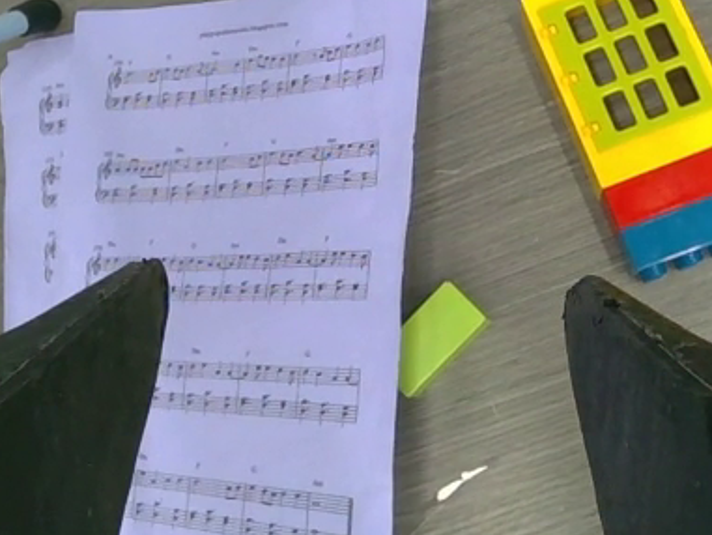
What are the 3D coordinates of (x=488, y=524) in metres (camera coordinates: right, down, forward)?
(0.060, 0.115, 0.373)

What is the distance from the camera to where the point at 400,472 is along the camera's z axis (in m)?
0.386

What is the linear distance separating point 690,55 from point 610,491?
272mm

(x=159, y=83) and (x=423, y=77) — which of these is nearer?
(x=423, y=77)

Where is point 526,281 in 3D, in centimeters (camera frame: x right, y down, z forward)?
(8.0, 0.6, 38.0)

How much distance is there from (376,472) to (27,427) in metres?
0.255

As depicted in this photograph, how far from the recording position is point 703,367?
0.098m

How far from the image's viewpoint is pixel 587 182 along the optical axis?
0.378 m

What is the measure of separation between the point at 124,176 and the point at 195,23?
0.092m

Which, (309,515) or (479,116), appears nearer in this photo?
(309,515)

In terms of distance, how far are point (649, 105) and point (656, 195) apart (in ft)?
0.137

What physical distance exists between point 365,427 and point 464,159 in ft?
0.454

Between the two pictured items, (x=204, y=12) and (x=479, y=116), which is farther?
(x=204, y=12)

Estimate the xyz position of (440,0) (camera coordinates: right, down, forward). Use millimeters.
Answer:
(43, -137, 405)

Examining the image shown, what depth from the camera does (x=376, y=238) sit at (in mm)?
359

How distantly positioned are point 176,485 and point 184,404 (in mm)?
36

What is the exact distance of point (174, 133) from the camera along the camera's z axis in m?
0.428

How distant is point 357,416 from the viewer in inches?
13.58

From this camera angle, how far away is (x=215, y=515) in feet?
1.225

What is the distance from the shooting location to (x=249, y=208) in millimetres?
398

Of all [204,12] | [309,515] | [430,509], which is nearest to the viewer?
[309,515]

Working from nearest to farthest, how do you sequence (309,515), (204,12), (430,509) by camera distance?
(309,515) < (430,509) < (204,12)

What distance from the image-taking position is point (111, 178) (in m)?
0.438
